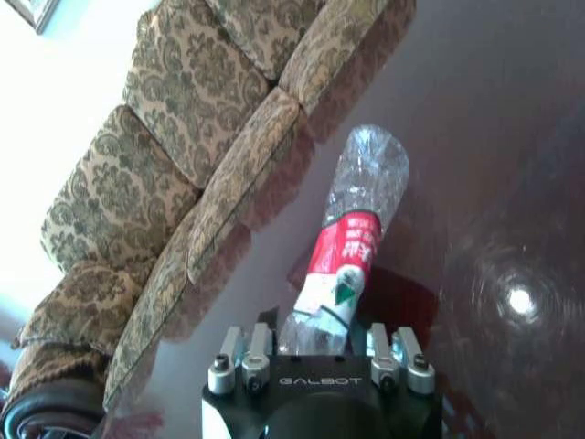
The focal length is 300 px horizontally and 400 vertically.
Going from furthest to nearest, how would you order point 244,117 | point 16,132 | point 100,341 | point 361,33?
1. point 16,132
2. point 244,117
3. point 100,341
4. point 361,33

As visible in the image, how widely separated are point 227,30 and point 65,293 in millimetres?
1086

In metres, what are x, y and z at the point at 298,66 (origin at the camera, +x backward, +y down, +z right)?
(-1.065, -0.426, 0.013)

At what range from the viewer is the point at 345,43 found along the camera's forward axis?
841 millimetres

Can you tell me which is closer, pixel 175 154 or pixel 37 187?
pixel 175 154

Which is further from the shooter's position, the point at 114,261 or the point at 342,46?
the point at 114,261

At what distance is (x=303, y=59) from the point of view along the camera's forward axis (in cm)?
104.3

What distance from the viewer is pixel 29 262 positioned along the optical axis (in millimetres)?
1777

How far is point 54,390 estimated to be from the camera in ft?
3.52

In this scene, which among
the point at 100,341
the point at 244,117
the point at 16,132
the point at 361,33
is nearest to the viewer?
the point at 361,33

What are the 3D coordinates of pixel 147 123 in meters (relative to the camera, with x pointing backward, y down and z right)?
(-1.402, -0.358, -0.698)

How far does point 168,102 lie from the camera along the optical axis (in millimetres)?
1372

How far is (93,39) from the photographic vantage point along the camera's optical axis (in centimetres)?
150.9

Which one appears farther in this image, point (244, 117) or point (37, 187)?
point (37, 187)

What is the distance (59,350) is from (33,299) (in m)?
1.01

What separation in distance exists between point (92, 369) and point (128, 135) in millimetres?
780

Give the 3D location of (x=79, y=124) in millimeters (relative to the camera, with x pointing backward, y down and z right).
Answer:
(-1609, -408, -1172)

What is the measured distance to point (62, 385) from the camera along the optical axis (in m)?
1.08

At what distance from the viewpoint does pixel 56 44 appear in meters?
1.48

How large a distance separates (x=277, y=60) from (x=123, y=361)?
1.09 meters

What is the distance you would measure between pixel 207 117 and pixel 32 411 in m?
1.07

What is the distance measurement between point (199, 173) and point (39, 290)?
129.8 cm

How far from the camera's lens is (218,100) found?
1363 millimetres
